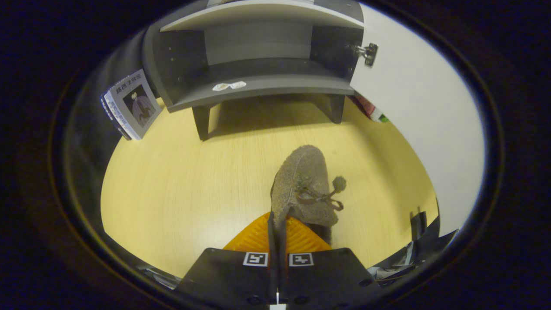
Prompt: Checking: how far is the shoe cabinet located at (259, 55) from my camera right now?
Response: About 0.368 meters

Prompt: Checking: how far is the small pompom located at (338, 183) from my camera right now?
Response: About 0.237 meters

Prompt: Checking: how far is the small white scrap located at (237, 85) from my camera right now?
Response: About 0.208 meters

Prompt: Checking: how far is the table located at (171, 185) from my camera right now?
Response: About 0.221 meters

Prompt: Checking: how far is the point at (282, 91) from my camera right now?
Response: About 0.211 meters

